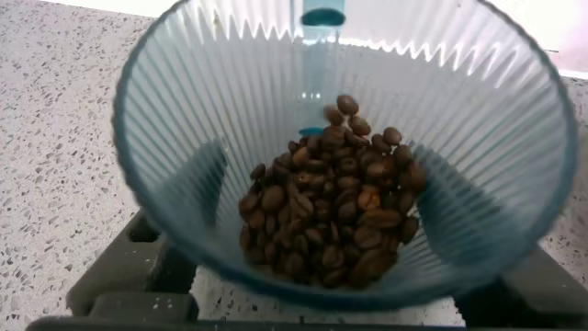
how much further is the spot at (117, 78) than the spot at (35, 165) from the cam
Use centimeters.
=> ~3.6 centimetres
In terms of distance to the camera, which is greater: the spot at (89, 83) or the spot at (93, 162)?
=> the spot at (89, 83)
Looking at this photo, what's the depth of the spot at (101, 71)? Use centimeters.
=> ~21.2 centimetres
Tell me how far into the scene the spot at (111, 94) sits, measured from the camera. Use centimeters.
=> ~20.1 centimetres
What distance separates the spot at (117, 78) from the spot at (111, 94)? Use centimeters.
=> ~1.5 centimetres
